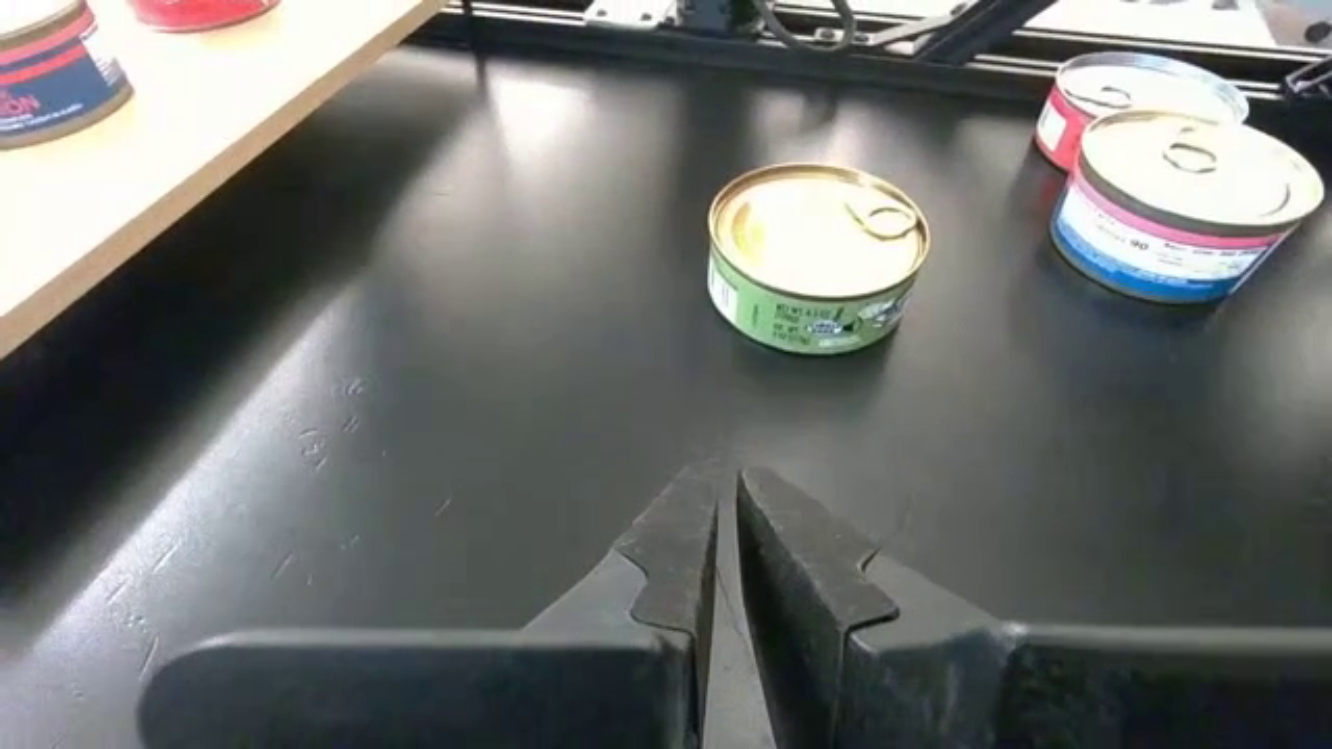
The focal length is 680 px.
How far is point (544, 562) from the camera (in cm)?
20.6
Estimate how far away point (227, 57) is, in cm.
34.8
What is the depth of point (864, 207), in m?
0.273
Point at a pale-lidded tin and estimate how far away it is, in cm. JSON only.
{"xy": [1191, 190], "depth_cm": 26.4}
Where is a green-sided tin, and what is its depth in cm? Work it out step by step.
Pixel: (821, 231)
Endpoints: (711, 256), (923, 263)
Apparent span = √((923 - 711)² + (263 - 256)²) = 212 px
True span ≈ 7.9 cm
Depth = focal length · true span / apparent span = 680 · 7.9 / 212 = 25.3 cm
